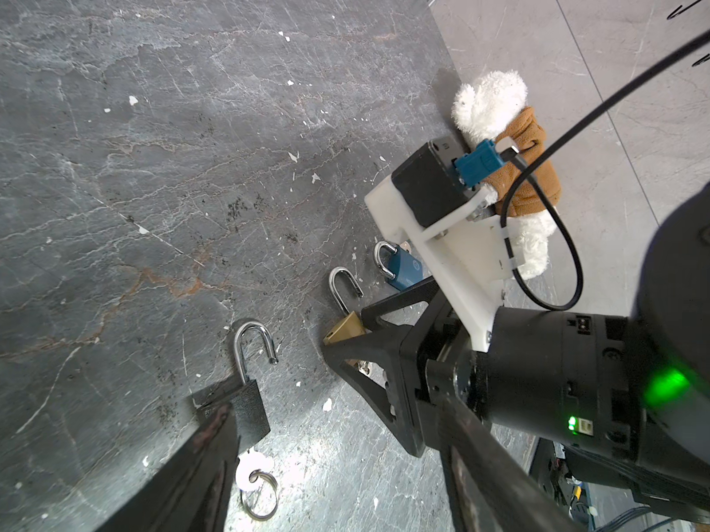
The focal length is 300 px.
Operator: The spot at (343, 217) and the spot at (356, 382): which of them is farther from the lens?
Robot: The spot at (343, 217).
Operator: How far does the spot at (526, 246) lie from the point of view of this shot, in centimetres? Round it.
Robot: Roughly 47 cm.
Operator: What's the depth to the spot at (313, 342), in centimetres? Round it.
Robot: Roughly 21 cm.
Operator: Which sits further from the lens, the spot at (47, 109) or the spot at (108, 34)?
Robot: The spot at (108, 34).
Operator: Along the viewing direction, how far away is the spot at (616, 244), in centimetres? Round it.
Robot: Roughly 58 cm.
